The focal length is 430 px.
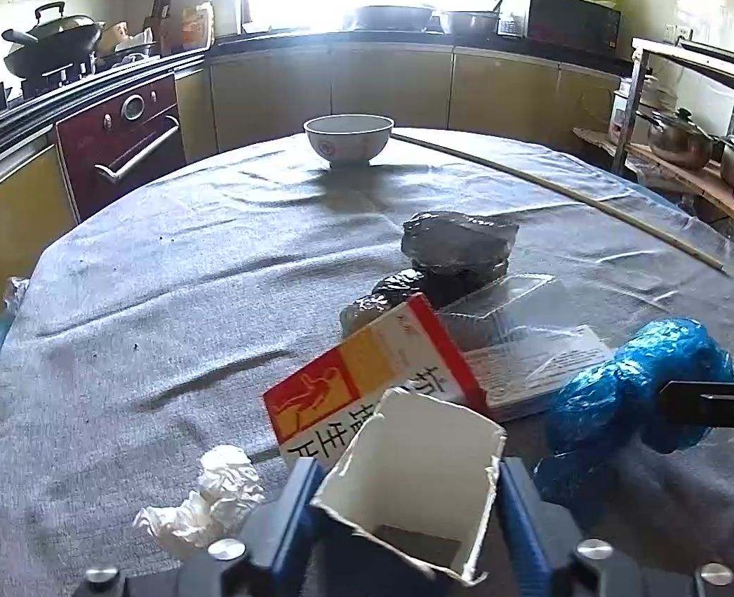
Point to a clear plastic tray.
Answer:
(511, 311)

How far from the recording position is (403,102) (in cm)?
144.3

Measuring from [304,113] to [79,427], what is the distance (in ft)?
4.674

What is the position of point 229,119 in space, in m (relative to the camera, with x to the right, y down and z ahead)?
(-0.498, -0.653, 1.411)

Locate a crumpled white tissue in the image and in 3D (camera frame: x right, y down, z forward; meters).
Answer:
[213,501], at (-0.061, 0.076, 0.146)

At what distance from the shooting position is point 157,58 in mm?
993

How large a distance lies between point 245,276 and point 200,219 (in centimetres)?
14.5

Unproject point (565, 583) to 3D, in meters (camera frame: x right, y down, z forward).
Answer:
(0.037, 0.052, 0.061)

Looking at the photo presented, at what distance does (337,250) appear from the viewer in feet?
1.222

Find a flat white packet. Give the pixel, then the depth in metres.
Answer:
(536, 360), 0.237 metres

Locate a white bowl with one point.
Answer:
(348, 139)

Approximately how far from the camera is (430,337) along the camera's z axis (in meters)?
0.163

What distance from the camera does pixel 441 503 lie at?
119mm

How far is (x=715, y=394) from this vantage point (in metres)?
0.133

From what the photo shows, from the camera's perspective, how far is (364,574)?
3.62 inches

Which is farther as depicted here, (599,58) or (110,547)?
(599,58)

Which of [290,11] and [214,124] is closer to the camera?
[214,124]

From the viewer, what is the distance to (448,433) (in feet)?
0.396

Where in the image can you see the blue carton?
(399, 536)

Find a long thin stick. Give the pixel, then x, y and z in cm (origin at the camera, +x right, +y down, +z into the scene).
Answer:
(570, 194), at (25.6, -14.1, 49.8)

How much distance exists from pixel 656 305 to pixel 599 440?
0.207 metres

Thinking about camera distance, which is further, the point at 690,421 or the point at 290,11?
the point at 290,11

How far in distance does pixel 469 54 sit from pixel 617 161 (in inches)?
27.29
